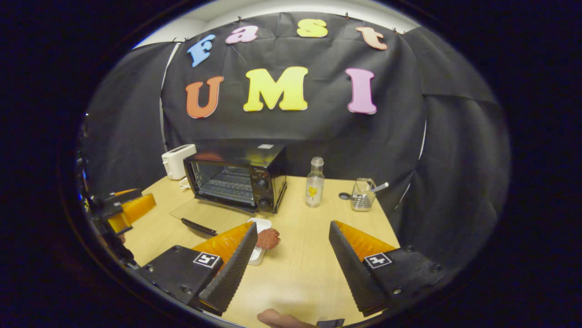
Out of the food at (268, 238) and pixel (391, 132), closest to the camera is the food at (268, 238).
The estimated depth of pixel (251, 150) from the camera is 21.0 in.
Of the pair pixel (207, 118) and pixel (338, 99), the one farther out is pixel (207, 118).
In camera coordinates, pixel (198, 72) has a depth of 24.2 in.
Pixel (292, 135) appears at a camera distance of 30.3 in.
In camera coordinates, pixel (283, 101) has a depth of 27.7 in.
